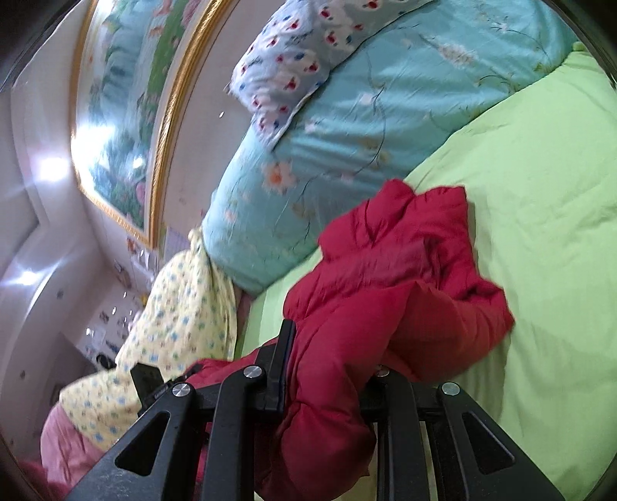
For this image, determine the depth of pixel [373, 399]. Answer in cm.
About 7.0 centimeters.
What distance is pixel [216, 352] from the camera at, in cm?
About 78.8 centimeters.
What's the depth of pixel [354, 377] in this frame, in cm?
About 7.5 centimeters.
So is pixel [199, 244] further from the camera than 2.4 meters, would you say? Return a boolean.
False
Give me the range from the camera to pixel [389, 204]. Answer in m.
About 0.441 meters.
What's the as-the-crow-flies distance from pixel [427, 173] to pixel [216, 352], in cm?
About 86.7 centimeters.
